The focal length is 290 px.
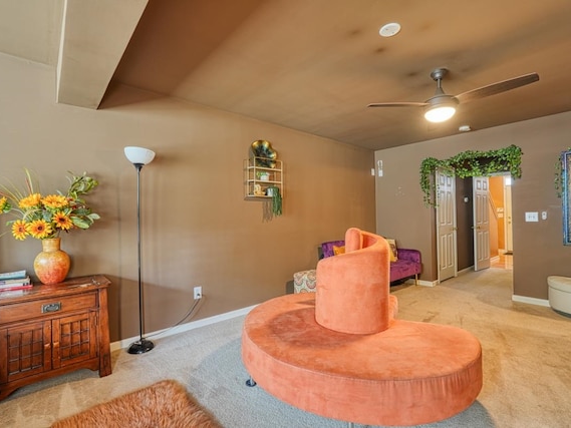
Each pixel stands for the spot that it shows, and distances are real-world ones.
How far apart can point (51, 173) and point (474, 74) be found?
379cm

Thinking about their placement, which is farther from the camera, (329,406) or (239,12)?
(239,12)

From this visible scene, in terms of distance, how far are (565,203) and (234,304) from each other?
4.36 metres

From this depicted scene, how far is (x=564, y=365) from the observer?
2.35 meters

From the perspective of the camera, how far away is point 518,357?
2474mm

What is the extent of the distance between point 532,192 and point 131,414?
199 inches

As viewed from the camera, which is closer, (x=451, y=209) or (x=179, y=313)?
(x=179, y=313)

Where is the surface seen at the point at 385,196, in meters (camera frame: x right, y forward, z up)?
(1.91, 5.55, 0.33)

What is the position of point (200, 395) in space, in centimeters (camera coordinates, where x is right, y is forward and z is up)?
(-58, 198, -124)

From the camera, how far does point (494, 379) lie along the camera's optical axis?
2154mm

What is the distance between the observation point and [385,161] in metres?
5.55

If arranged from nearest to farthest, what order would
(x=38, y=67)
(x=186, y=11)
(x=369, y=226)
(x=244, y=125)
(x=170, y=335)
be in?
(x=186, y=11) < (x=38, y=67) < (x=170, y=335) < (x=244, y=125) < (x=369, y=226)

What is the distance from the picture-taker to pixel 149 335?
114 inches

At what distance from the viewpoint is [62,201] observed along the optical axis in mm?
2201

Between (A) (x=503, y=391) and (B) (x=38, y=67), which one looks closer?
(A) (x=503, y=391)

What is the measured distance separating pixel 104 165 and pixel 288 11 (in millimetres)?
2076

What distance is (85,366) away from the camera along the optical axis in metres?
2.17

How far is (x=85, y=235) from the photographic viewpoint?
100 inches

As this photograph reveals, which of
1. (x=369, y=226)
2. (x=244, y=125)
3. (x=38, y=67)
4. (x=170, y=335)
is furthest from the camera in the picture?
(x=369, y=226)

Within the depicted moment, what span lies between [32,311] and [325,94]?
3.09m

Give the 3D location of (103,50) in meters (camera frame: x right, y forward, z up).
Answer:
(-1.13, 1.79, 1.02)

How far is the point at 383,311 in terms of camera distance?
5.12 feet

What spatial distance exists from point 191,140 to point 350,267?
96.8 inches
